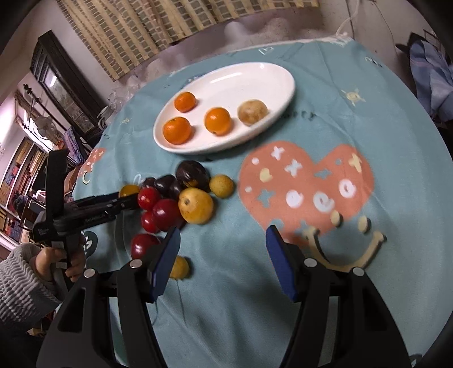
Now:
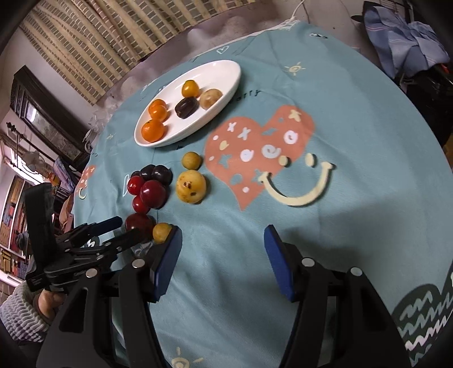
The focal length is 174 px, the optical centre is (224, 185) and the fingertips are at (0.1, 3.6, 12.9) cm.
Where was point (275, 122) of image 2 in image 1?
[331, 164]
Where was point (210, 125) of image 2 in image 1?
[250, 143]
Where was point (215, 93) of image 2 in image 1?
[258, 107]
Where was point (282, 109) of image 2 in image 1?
[341, 149]
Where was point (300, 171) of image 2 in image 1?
[350, 236]
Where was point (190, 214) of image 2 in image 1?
[212, 254]
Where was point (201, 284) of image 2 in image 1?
[216, 335]
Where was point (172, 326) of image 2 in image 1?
[174, 359]
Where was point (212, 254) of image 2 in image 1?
[232, 307]
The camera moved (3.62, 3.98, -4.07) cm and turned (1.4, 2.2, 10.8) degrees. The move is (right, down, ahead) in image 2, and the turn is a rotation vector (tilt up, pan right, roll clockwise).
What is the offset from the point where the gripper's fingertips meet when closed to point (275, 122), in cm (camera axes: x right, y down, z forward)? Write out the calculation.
Same point in image 1: (331, 164)
Lens distortion: too large to triangulate
Depth ≈ 20.2 cm
Right of the camera ≈ 6.4 cm
Down from the camera ≈ -7.8 cm
Offset = (right, down, depth) − fingertips = (6.4, -7.8, 20.2) − (0.1, 3.6, 12.9) = (6.3, -11.4, 7.3) cm
Between the fingers? no
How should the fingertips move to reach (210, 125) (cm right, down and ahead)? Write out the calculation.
Same point in image 1: (250, 143)
Lens distortion: small
Corrected for the turn = (250, 143) rotated by (-1.4, -2.2, -10.8) degrees = (235, 144)
Shift in x = 235 − 210 = 25 px
Pixels from centre = 235 − 224 = 11 px
Depth = (focal length × move right − pixels from centre × move ahead) ÷ shift = (174 × 3.62 − 11 × (-4.07)) ÷ 25 = (629.88 − (-44.77)) ÷ 25 = 674.65 ÷ 25 = 27.0 cm
Right of the camera ≈ -2.3 cm
Down from the camera ≈ -9.6 cm
Offset = (right, down, depth) − fingertips = (-2.3, -9.6, 27.0) − (0.1, 3.6, 12.9) = (-2.4, -13.2, 14.1) cm
Between the fingers? no
